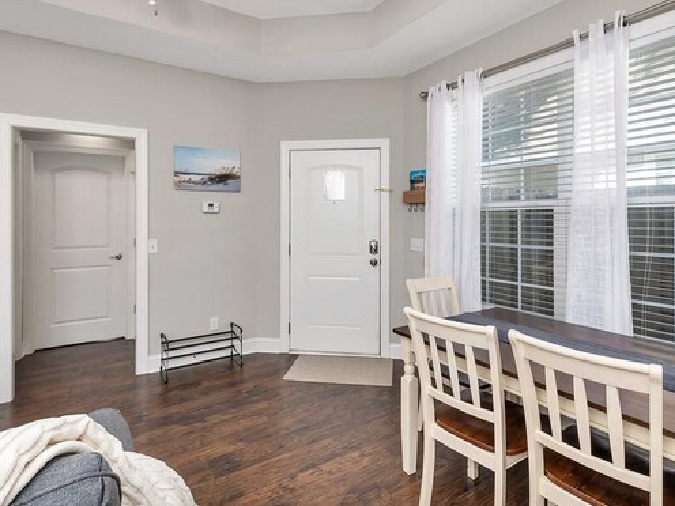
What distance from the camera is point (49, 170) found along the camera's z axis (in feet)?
13.2

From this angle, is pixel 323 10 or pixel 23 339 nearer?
pixel 323 10

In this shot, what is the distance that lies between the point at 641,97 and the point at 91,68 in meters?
3.69

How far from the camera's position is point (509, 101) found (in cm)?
278

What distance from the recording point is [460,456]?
7.18 ft

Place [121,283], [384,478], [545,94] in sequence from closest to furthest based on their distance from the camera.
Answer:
1. [384,478]
2. [545,94]
3. [121,283]

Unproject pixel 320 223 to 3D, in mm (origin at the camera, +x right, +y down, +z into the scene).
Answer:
(-161, -282, 3871)

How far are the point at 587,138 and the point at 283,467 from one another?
7.90 ft

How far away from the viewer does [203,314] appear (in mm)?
3697

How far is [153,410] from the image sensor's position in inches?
108

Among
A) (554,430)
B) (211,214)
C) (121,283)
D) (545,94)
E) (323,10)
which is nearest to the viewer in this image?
(554,430)

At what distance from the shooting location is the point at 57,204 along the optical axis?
13.4 feet

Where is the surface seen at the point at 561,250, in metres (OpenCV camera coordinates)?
(1.37, -0.01, 2.43)

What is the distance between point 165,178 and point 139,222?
1.40ft

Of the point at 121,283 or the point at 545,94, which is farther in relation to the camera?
the point at 121,283

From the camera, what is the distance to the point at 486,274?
3023 mm

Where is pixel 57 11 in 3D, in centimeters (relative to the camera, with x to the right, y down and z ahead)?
(-178, -154, 256)

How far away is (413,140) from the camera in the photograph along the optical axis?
11.9 ft

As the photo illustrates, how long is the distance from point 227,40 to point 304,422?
284 centimetres

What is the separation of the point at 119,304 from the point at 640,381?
4.69 metres

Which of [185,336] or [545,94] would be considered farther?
[185,336]

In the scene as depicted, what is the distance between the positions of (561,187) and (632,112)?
52 cm

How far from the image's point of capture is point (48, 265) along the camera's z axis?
4051 millimetres
